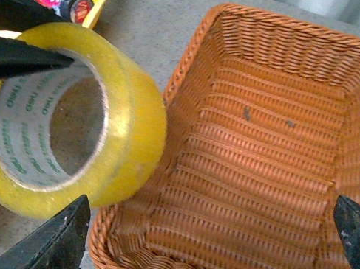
Q1. Which of the basket @ column 270, row 164 and the tape @ column 71, row 126 has the smaller distance to the fingertips? Return JSON.
A1. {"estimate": "basket"}

